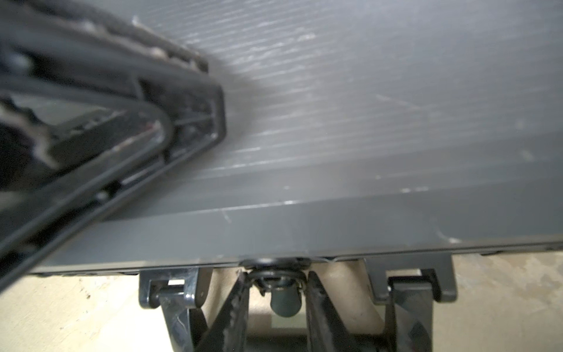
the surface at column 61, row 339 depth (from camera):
151 mm
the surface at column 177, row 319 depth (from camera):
111 mm
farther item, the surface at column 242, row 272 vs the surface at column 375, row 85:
The surface at column 242, row 272
